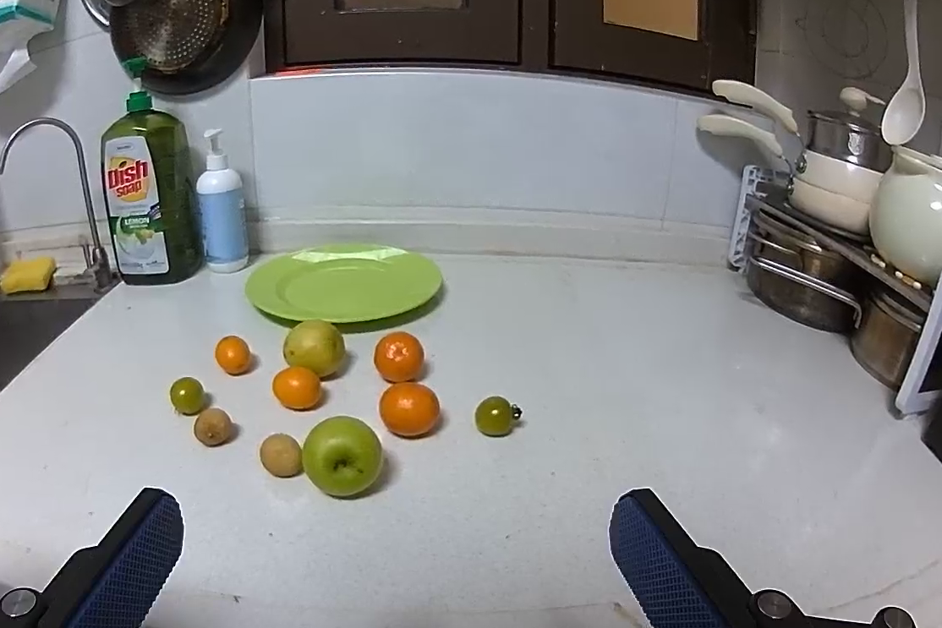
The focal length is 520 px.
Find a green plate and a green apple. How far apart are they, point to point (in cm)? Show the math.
Green plate: pixel (345, 283), depth ≈ 61.4 cm
Green apple: pixel (342, 454), depth ≈ 30.3 cm
Difference across the image ≈ 13.5 cm
Depth difference = 61.4 − 30.3 = 31.1 cm
Total distance = √(difference across the image² + depth difference²) = √(13.5² + 31.1²) = 33.9 cm
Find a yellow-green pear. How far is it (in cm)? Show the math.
Location: (314, 346)
Edges: (286, 335), (346, 359)
Size in pixels = √((346 − 286)² + (359 − 335)²) = 65 px
Real size ≈ 5.3 cm
Depth = focal length × real size ÷ size in pixels = 520 × 5.3 ÷ 65 = 42.4 cm
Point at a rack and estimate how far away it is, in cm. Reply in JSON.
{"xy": [840, 243], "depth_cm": 45.1}
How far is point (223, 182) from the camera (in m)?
0.609
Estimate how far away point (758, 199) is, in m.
0.593
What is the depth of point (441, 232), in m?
0.707
